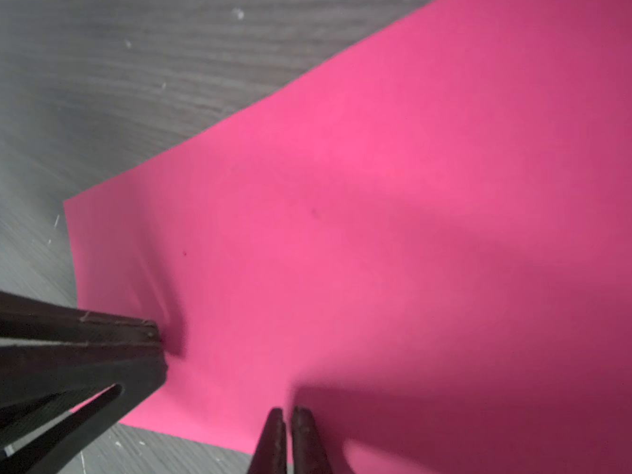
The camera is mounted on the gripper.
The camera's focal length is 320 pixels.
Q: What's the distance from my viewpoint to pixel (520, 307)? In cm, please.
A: 6.8 centimeters
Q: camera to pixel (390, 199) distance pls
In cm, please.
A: 7.8 centimeters
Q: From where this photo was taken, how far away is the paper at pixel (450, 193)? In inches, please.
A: 2.8 inches
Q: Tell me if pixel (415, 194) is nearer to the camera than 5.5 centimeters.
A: no
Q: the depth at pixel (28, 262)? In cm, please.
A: 19.5 centimeters
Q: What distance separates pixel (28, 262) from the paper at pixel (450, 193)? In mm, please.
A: 251 millimeters
